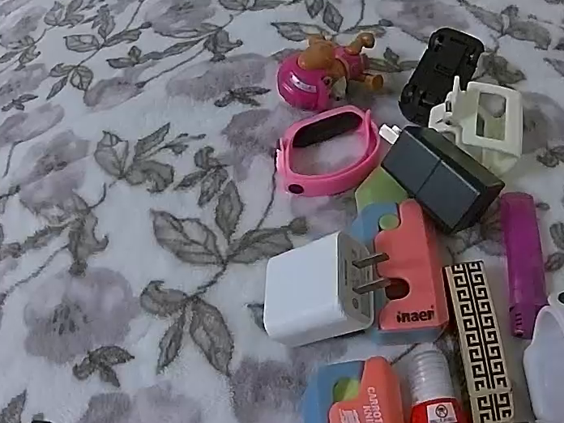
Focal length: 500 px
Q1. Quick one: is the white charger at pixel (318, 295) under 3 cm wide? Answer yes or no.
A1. no

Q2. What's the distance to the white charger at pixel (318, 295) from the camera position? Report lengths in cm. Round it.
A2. 21 cm

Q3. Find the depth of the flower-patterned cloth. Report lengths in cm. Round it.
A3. 30 cm

